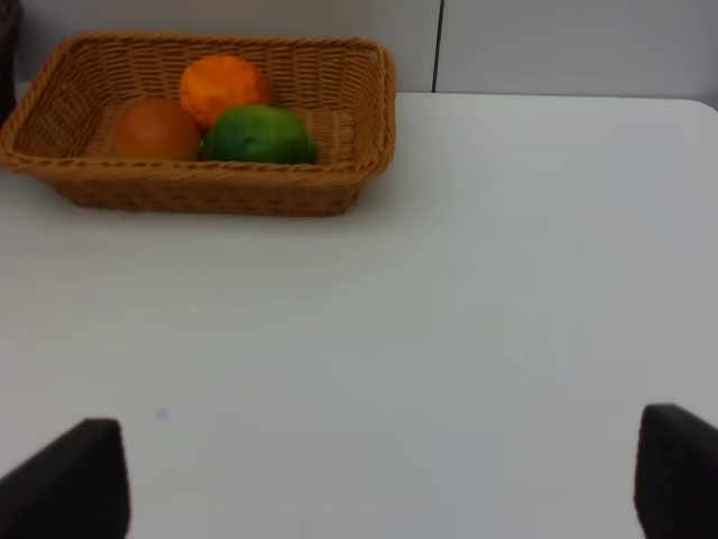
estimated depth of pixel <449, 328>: 48.1 cm.
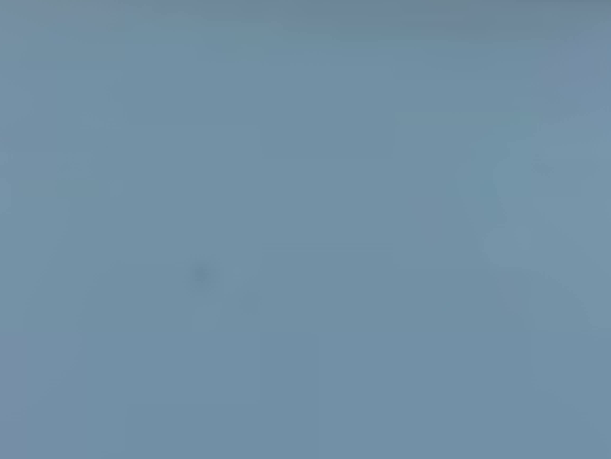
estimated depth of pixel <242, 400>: 42.9 cm.
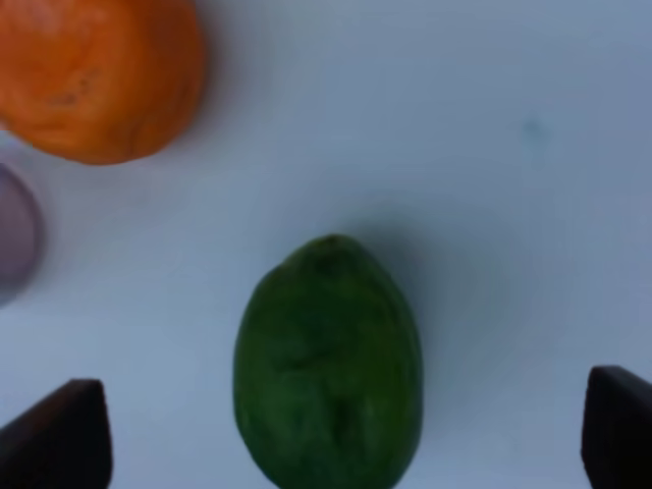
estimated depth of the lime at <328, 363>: 17.8 cm.
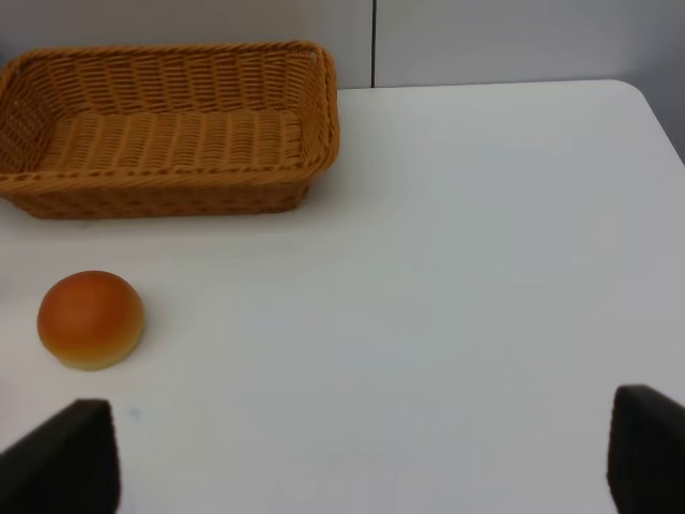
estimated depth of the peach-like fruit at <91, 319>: 42.3 cm.
